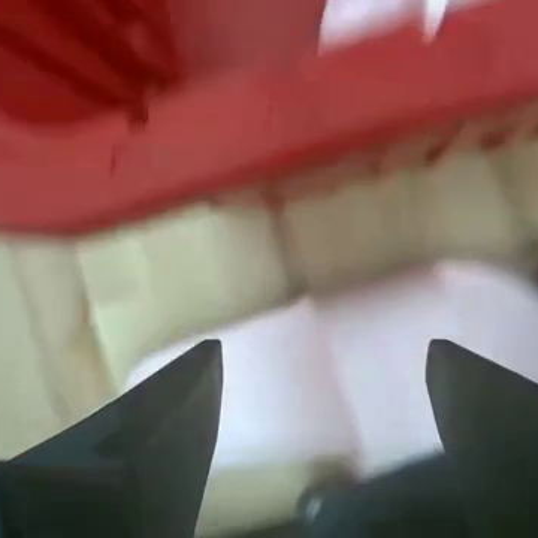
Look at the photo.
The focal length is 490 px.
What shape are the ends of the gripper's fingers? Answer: Angular, with slanted edges
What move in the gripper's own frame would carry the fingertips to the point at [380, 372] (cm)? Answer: Right: 3.4 cm; down: 7.1 cm; forward: 10.4 cm
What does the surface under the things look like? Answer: Beige or pale yellow, with darker lines
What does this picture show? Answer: A blurry close-up of two dark gripper fingers over a pale, creased white item, with a large red object at the top and a beige surface beneath.
